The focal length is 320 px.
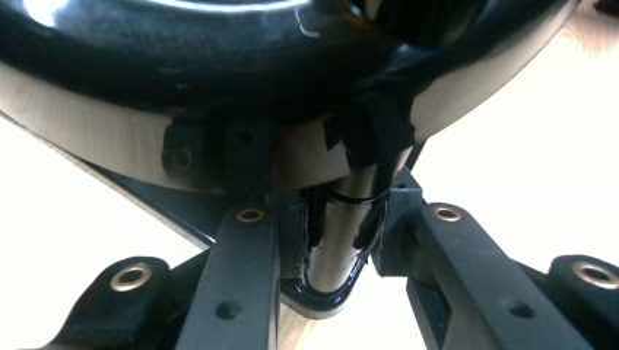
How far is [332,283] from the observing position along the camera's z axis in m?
0.112

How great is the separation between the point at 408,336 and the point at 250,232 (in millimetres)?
80

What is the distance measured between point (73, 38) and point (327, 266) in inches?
3.01

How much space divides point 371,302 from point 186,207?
0.084 metres

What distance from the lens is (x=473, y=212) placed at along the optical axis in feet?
0.482

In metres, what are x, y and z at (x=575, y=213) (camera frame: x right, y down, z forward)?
(0.127, 0.018, 0.150)

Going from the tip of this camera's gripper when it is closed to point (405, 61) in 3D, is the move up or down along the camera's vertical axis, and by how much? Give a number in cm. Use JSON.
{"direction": "up", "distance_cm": 1.7}

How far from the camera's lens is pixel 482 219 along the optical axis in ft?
0.475

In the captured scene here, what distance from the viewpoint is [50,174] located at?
0.145 metres

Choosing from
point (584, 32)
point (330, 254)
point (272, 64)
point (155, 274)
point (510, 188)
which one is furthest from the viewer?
point (584, 32)

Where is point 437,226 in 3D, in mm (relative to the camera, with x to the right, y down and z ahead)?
(29, 12, 72)

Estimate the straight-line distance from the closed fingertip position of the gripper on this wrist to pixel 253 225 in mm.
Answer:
45

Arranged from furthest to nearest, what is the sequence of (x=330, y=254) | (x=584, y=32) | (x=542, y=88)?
(x=584, y=32) > (x=542, y=88) > (x=330, y=254)

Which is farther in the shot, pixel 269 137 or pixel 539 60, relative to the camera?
pixel 539 60

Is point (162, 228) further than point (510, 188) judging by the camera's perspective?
No

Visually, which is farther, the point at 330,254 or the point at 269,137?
the point at 330,254

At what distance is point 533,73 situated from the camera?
210mm

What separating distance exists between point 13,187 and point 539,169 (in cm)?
25.3

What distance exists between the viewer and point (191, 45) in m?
0.040

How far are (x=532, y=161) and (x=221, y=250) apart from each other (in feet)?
0.560

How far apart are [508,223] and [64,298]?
0.185 meters

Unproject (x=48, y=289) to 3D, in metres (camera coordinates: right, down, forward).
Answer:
(-0.097, 0.043, 0.117)

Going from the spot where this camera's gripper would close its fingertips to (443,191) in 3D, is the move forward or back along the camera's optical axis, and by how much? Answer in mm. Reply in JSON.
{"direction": "forward", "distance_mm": 41}

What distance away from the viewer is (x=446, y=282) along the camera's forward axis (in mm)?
61

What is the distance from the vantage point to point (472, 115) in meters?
0.184

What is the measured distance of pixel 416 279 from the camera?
78 millimetres

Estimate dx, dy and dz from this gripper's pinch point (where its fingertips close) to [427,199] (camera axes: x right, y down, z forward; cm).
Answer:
(4.6, 0.9, 3.8)
